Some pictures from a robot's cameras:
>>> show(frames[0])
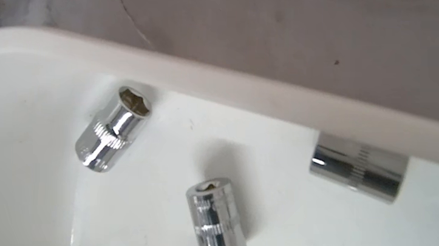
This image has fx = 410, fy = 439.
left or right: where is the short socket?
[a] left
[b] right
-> a
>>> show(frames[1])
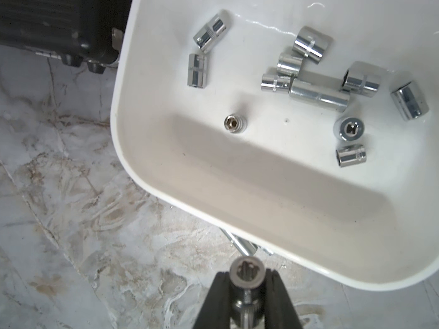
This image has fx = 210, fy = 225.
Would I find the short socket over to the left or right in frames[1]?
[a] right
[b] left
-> a
